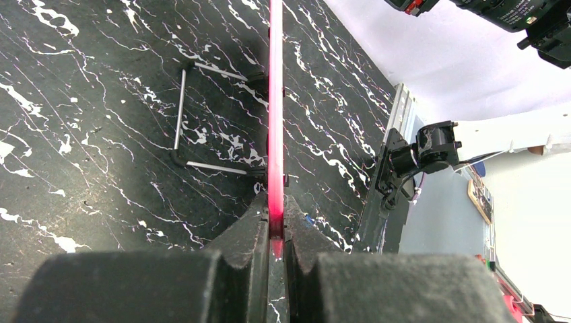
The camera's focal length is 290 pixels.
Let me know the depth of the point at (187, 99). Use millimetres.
395 mm.
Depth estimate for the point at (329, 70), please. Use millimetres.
631 mm.
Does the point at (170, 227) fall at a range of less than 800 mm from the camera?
Yes.
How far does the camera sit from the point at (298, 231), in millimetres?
92 mm.
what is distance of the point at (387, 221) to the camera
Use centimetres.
59.5 cm.
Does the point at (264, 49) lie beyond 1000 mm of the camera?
No.
